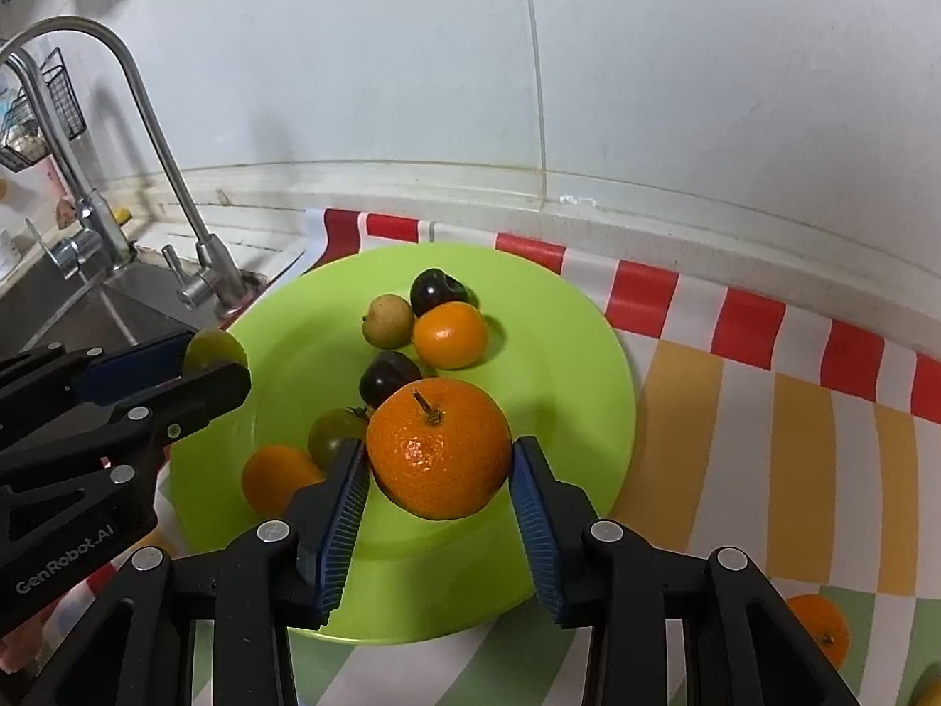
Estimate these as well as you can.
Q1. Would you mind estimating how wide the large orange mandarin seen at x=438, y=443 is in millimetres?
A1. 38 millimeters

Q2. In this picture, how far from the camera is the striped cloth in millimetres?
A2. 153 millimeters

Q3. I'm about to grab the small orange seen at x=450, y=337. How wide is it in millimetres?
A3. 34 millimeters

